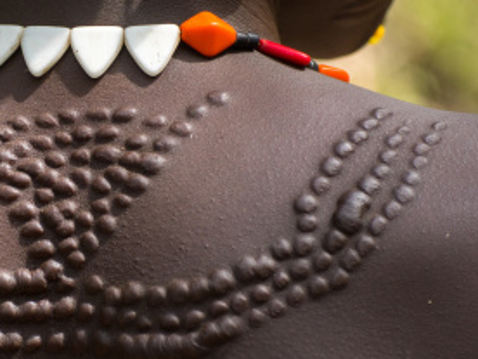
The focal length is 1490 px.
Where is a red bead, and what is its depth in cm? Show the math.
Location: (284, 52)
Edges: (258, 44), (310, 61)
Apparent span = √((310 - 258)² + (61 - 44)²) = 55 px
Actual span ≈ 1.9 cm
Depth = focal length × actual span / apparent span = 1490 × 1.9 / 55 = 51.5 cm
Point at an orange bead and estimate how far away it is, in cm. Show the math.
Location: (208, 33)
Edges: (182, 28), (236, 39)
Apparent span = √((236 - 182)² + (39 - 28)²) = 55 px
Actual span ≈ 1.9 cm
Depth = focal length × actual span / apparent span = 1490 × 1.9 / 55 = 51.5 cm
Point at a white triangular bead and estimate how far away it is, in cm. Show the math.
Location: (153, 45)
Edges: (130, 54), (180, 35)
Apparent span = √((180 - 130)² + (54 - 35)²) = 53 px
Actual span ≈ 1.8 cm
Depth = focal length × actual span / apparent span = 1490 × 1.8 / 53 = 50.6 cm
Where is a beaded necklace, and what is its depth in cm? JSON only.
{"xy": [109, 44], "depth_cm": 50.8}
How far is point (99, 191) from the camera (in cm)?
49.2
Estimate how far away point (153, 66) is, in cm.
50.3
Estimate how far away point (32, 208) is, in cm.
49.3
